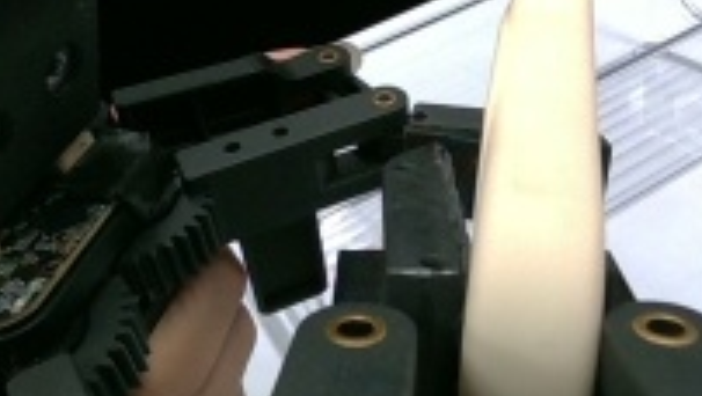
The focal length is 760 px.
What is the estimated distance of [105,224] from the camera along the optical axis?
0.450 feet

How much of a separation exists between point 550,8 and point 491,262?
5.4 cm

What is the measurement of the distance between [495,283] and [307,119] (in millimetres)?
90

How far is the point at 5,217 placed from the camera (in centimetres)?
13.2

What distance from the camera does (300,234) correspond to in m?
0.166

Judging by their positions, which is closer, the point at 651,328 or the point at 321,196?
the point at 651,328

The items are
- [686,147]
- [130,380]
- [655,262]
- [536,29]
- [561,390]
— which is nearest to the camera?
[561,390]

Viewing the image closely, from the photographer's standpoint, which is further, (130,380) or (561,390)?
(130,380)

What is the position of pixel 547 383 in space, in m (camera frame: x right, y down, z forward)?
(0.019, 0.018, 0.072)

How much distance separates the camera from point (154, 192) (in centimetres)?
14.6

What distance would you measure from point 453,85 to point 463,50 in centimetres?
4.0

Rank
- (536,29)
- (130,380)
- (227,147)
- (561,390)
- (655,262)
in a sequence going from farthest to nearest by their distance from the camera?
(655,262), (227,147), (130,380), (536,29), (561,390)

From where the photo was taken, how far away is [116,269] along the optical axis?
0.138m

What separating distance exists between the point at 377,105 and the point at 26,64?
6.8cm

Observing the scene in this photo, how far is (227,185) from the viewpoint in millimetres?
148

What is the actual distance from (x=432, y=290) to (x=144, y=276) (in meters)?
0.075

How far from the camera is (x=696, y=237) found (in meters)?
0.305

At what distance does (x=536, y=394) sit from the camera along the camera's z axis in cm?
7.2

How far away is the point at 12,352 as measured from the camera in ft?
0.399

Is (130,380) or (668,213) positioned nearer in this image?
(130,380)

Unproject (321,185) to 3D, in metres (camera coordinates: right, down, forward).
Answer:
(-0.006, -0.003, 0.156)

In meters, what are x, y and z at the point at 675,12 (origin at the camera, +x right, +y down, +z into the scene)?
(0.170, -0.097, 0.380)

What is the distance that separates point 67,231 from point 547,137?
0.088 metres
